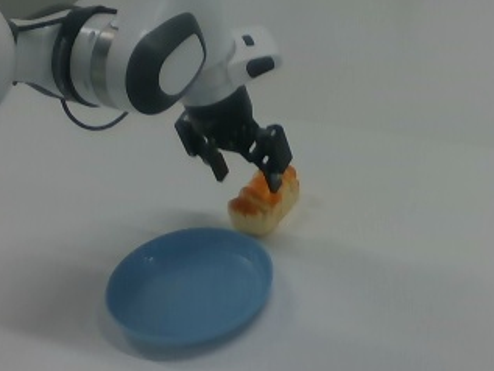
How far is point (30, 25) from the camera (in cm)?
94.2
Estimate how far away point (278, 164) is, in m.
1.113
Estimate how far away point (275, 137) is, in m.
1.093
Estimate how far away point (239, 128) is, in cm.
109.9
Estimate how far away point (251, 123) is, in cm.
110.2
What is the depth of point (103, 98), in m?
0.944
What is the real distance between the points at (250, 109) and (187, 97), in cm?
8.8
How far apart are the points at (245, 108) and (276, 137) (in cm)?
5.0
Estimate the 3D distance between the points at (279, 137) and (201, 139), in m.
0.129
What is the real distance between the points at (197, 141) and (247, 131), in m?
0.114
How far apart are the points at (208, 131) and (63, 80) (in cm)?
19.4
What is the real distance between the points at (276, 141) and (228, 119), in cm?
6.5
